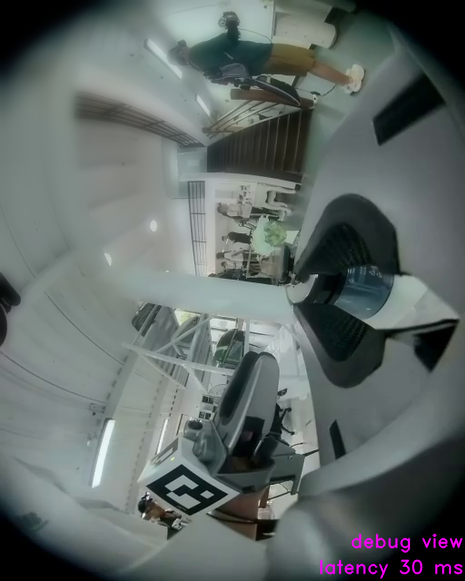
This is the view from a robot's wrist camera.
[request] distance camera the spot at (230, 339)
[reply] 1.16 m
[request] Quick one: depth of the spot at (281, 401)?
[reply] 2.10 m
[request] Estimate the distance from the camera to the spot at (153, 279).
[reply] 1.20 m
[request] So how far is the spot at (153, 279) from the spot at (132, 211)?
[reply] 6.37 m
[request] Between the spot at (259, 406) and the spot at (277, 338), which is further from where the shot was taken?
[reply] The spot at (277, 338)
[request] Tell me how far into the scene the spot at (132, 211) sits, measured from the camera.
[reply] 5.07 m
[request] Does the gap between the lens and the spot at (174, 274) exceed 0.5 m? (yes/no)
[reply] Yes
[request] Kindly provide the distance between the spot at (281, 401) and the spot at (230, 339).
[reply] 2.21 m
